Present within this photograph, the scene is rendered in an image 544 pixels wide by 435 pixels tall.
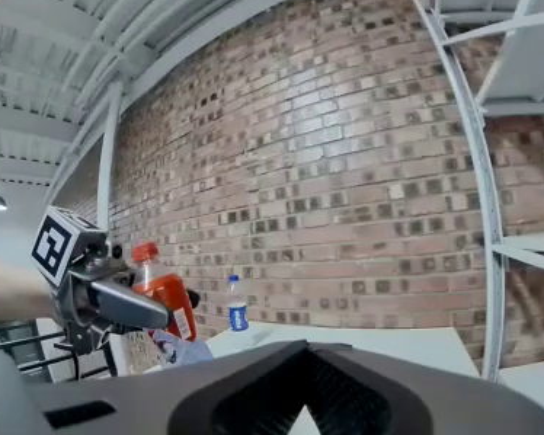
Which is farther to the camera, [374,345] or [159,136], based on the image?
[159,136]

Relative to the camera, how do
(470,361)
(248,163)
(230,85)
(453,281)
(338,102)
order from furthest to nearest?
(230,85) > (248,163) > (338,102) > (453,281) > (470,361)

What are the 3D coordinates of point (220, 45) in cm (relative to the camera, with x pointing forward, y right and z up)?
(117.4, -34.4, 104.0)

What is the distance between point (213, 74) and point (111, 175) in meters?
1.366

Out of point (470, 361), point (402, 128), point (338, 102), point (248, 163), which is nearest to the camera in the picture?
point (470, 361)

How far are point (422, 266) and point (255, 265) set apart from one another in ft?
2.079

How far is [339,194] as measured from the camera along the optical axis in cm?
74.1

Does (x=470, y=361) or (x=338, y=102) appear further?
(x=338, y=102)

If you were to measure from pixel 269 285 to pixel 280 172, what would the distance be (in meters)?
0.458

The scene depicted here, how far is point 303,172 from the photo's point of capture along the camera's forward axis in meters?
0.822

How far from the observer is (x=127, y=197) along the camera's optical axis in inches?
62.98

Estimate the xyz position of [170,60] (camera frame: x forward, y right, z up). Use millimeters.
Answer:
(1472, -807, 1196)

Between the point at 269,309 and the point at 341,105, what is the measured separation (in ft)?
2.785

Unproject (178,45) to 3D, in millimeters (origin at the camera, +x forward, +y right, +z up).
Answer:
(1453, -764, 1318)

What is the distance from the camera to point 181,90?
1327 mm

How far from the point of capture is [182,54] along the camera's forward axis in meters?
1.392

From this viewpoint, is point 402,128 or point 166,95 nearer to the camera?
point 402,128

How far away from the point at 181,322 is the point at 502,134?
94.0cm

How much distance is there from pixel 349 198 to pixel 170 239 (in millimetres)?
1010

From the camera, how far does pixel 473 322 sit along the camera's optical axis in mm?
472

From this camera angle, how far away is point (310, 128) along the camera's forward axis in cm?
81.9

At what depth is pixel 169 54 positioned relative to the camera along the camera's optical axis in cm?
150.5

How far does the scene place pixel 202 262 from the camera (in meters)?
1.082
